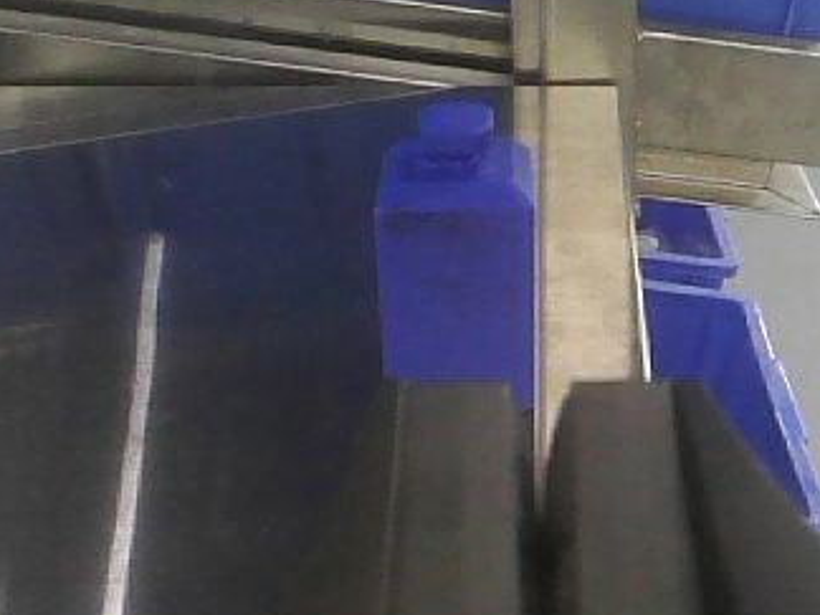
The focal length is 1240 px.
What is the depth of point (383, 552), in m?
0.090
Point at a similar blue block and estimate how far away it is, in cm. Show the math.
Location: (454, 218)
Edge pixels: (378, 254), (535, 254)
Size in pixels = 535 − 378 = 157 px
True size ≈ 4.5 cm
Distance = focal length × true size ÷ size in pixels = 1240 × 4.5 ÷ 157 = 35.5 cm
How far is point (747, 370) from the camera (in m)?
1.182
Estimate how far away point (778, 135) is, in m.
0.698
